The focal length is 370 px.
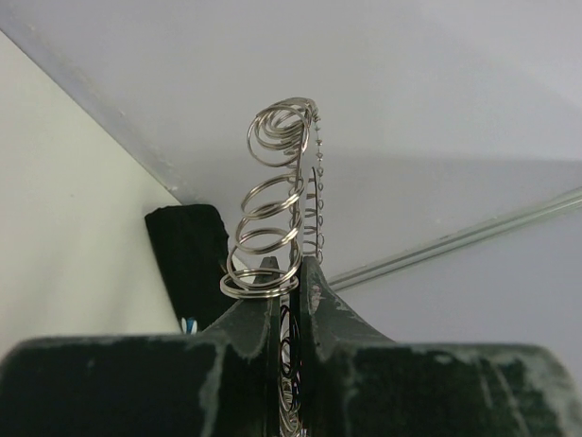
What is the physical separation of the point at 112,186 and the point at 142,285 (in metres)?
0.154

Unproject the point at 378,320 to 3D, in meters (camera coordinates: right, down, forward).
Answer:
(0.205, 0.238, 0.859)

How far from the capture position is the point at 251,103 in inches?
23.71

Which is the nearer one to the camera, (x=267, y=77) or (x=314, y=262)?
(x=314, y=262)

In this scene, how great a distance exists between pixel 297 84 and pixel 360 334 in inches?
22.10

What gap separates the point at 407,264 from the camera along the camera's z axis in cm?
90.5

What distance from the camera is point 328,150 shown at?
2.229 ft

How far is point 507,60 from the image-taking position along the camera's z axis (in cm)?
57.8

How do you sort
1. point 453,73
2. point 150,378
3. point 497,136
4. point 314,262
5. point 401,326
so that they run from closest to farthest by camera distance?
point 150,378 → point 314,262 → point 453,73 → point 497,136 → point 401,326

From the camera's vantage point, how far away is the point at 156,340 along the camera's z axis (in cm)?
3.4

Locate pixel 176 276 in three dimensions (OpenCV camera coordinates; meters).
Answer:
(-0.178, 0.090, 0.576)

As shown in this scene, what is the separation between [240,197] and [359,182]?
9.46 inches

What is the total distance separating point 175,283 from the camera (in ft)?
1.882

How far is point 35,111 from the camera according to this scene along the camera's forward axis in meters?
0.478

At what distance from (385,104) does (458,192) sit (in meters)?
0.290

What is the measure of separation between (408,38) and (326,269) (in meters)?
0.557

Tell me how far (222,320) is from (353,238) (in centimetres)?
78.5

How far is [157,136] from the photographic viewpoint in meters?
0.631

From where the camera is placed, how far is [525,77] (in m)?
0.602

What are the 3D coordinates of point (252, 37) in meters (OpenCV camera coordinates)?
(-0.055, -0.261, 0.531)

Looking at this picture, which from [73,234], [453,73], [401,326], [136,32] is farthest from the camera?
[401,326]

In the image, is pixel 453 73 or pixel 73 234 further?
pixel 453 73

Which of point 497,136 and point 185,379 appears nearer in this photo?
point 185,379
